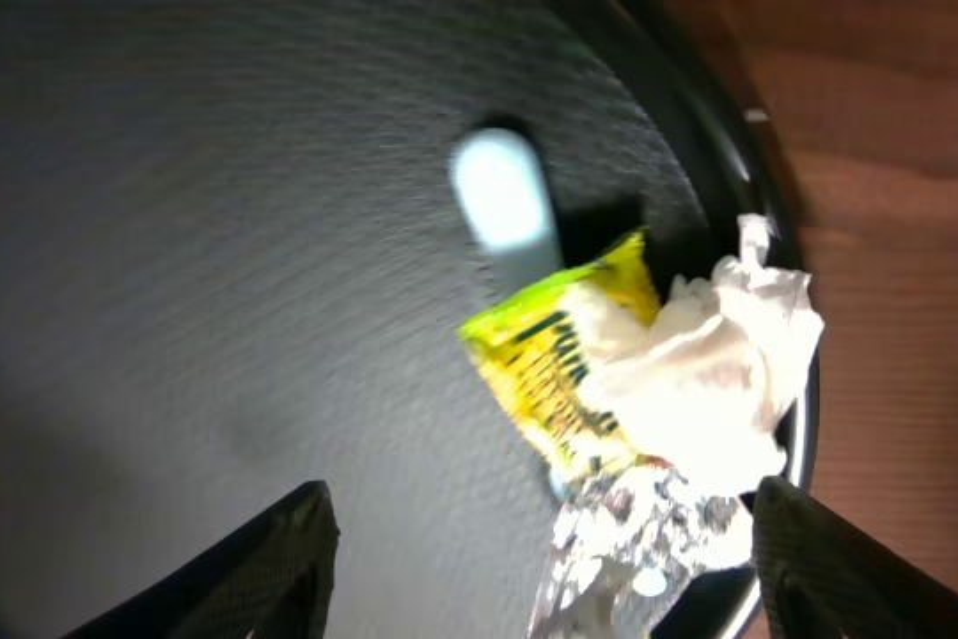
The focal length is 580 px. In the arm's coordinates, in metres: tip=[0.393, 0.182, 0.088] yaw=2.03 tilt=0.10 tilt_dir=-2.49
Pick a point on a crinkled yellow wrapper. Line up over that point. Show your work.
Crinkled yellow wrapper: at (520, 336)
Spot straight below the gripper: (550, 366)
Error right in the picture ~ -0.008 m
Error up in the picture ~ 0.009 m
Picture right, in the arm's axes = (cos(yaw), sin(yaw)) = (cos(2.03), sin(2.03)) = (-0.443, 0.896)
Picture up, in the arm's axes = (-sin(yaw), cos(yaw)) = (-0.896, -0.443)
Move = error right * picture right + error up * picture up = -0.008 * (-0.443, 0.896) + 0.009 * (-0.896, -0.443) = (-0.005, -0.011) m
Target = tip + move = (0.393, 0.182) + (-0.005, -0.011) = (0.388, 0.171) m
Length of the move = sqrt((-0.005)**2 + (-0.011)**2) = 0.012 m
Lined up before the move (within 0.02 m)? 0.012 < 0.02, so yes
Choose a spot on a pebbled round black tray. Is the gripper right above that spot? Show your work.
Pebbled round black tray: at (236, 283)
Spot straight below the gripper: (550, 366)
Error right in the picture ~ -0.098 m
Error up in the picture ~ 0.016 m
Picture right, in the arm's axes = (cos(yaw), sin(yaw)) = (cos(2.03), sin(2.03)) = (-0.443, 0.896)
Picture up, in the arm's axes = (-sin(yaw), cos(yaw)) = (-0.896, -0.443)
Move = error right * picture right + error up * picture up = -0.098 * (-0.443, 0.896) + 0.016 * (-0.896, -0.443) = (0.029, -0.095) m
Target = tip + move = (0.393, 0.182) + (0.029, -0.095) = (0.422, 0.087) m
Length of the move = sqrt(0.029**2 + (-0.095)**2) = 0.099 m
Lined up (within 0.02 m)? 0.099 >= 0.02, so no
